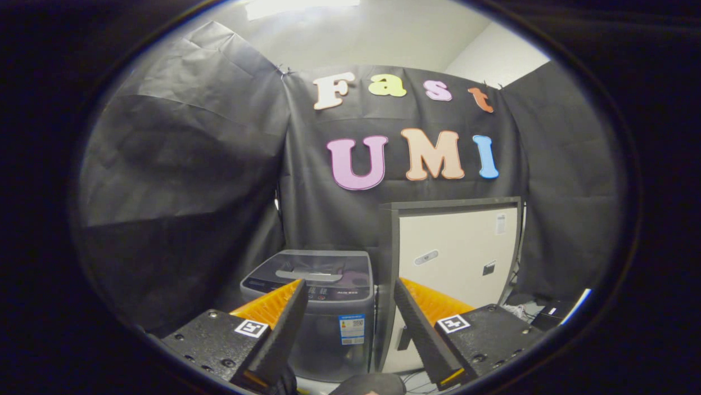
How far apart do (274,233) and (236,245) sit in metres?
0.098

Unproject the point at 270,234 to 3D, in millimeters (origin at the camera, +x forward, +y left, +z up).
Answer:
(400, 191, -100)

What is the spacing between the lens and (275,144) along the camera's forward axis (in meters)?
0.423

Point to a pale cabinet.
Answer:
[455, 261]

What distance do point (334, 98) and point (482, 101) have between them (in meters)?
0.463

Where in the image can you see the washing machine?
(317,312)

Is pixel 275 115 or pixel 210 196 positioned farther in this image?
pixel 275 115

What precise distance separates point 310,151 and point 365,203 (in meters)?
0.201

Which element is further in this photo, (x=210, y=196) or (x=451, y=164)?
(x=451, y=164)

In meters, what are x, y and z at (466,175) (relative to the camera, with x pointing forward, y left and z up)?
(0.393, -0.290, 0.068)

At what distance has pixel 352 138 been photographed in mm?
427

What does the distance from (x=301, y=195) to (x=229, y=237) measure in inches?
8.10

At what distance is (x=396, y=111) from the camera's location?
0.413 meters

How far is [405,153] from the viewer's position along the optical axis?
16.28 inches

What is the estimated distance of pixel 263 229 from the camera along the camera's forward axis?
39.6 centimetres

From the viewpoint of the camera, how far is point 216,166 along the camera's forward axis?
31.7 centimetres

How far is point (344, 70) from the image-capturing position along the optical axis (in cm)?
42.4

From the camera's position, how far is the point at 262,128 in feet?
1.294
